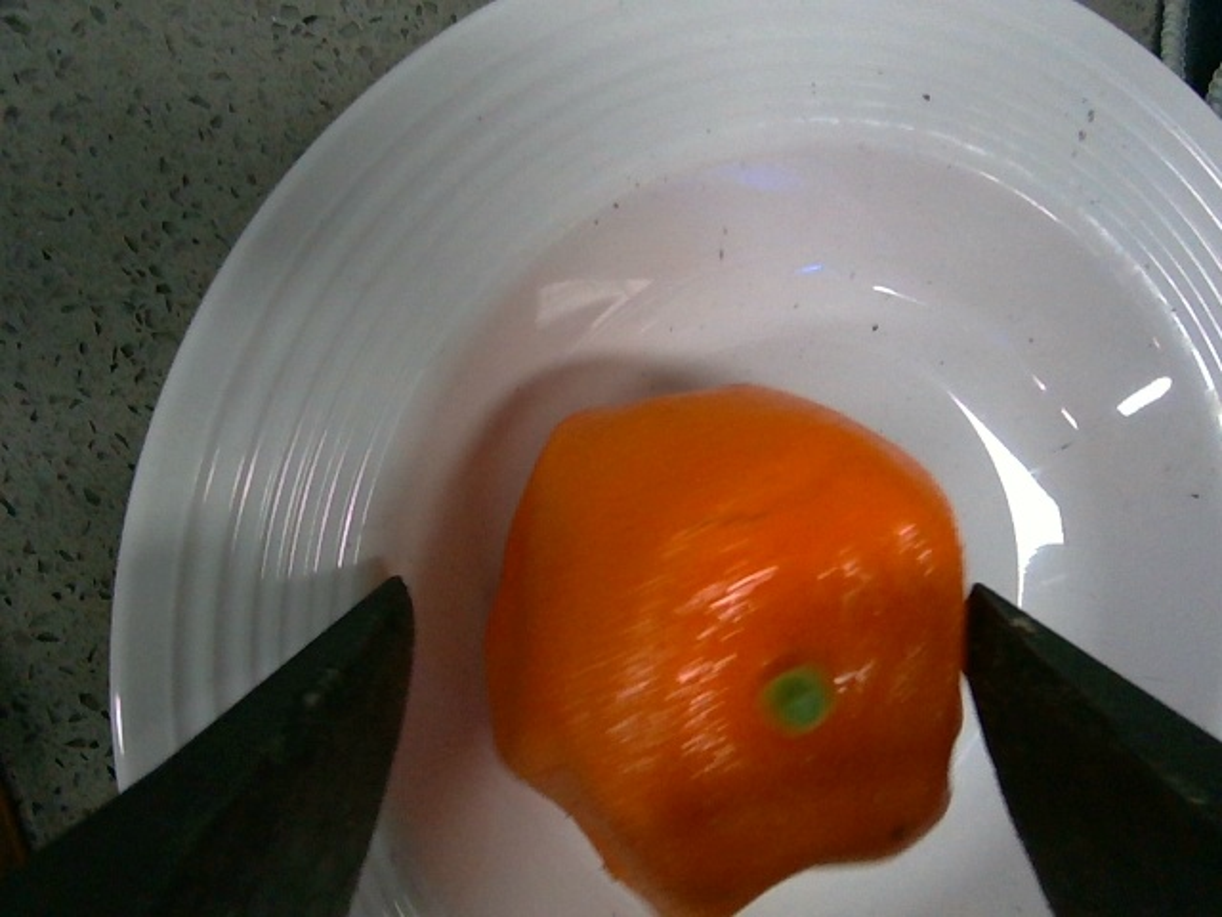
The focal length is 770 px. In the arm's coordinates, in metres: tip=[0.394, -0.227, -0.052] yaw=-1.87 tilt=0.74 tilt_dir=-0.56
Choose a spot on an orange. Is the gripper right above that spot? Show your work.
Orange: pixel (722, 644)
Where the gripper would land: (687, 607)
Error right in the image ≈ -0.003 m
Error up in the image ≈ -0.004 m
Image right, in the arm's axes = (cos(yaw), sin(yaw)) = (cos(-1.87), sin(-1.87)) = (-0.295, -0.956)
Image up, in the arm's axes = (-sin(yaw), cos(yaw)) = (0.956, -0.295)
Move = error right * image right + error up * image up = -0.003 * (-0.295, -0.956) + (-0.004) * (0.956, -0.295) = (-0.003, 0.004) m
Target = tip + move = (0.394, -0.227) + (-0.003, 0.004) = (0.391, -0.223) m
Length of the move = sqrt((-0.003)^2 + 0.004^2) = 0.005 m
Lined up (within 0.02 m)? 0.005 < 0.02, so yes
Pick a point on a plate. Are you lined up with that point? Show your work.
Plate: pixel (930, 218)
Where the gripper would land: (687, 607)
Error right in the image ≈ 0.051 m
Error up in the image ≈ 0.070 m
Image right, in the arm's axes = (cos(yaw), sin(yaw)) = (cos(-1.87), sin(-1.87)) = (-0.295, -0.956)
Image up, in the arm's axes = (-sin(yaw), cos(yaw)) = (0.956, -0.295)
Move = error right * image right + error up * image up = 0.051 * (-0.295, -0.956) + 0.070 * (0.956, -0.295) = (0.052, -0.069) m
Target = tip + move = (0.394, -0.227) + (0.052, -0.069) = (0.446, -0.296) m
Length of the move = sqrt(0.052^2 + (-0.069)^2) = 0.086 m
Lined up (within 0.02 m)? 0.086 >= 0.02, so no
